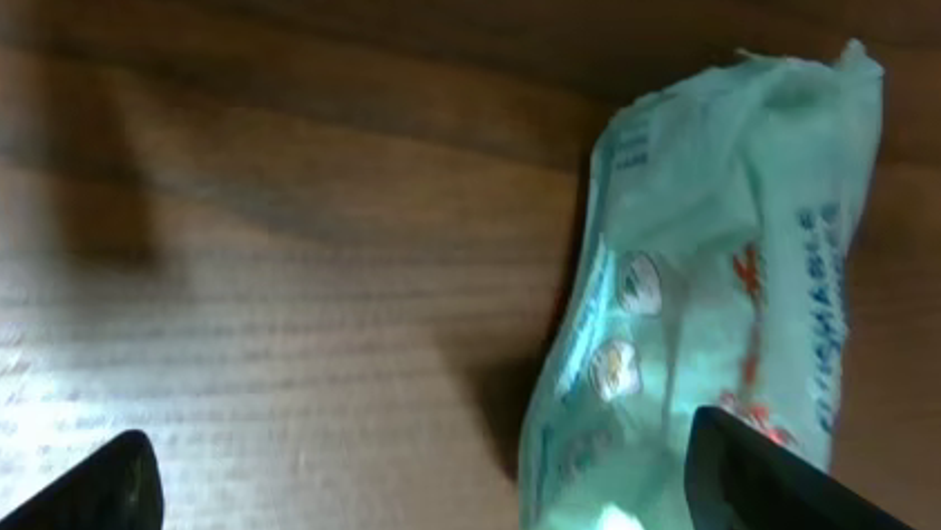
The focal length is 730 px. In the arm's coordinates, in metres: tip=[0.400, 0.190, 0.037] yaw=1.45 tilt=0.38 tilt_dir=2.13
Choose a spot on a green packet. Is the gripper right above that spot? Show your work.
Green packet: at (732, 164)
Where the gripper would land: (336, 364)
Offset right in the image ≈ 0.056 m
Offset up in the image ≈ 0.040 m
Image right, in the arm's axes = (cos(yaw), sin(yaw)) = (cos(1.45), sin(1.45)) = (0.121, 0.993)
Image up, in the arm's axes = (-sin(yaw), cos(yaw)) = (-0.993, 0.121)
Move = offset right × image right + offset up × image up = 0.056 × (0.121, 0.993) + 0.040 × (-0.993, 0.121) = (-0.033, 0.060) m
Target = tip + move = (0.400, 0.190) + (-0.033, 0.060) = (0.367, 0.250) m
Distance to move = √((-0.033)² + 0.060²) = 0.068 m
Lined up (within 0.02 m)? 0.068 ≥ 0.02, so no
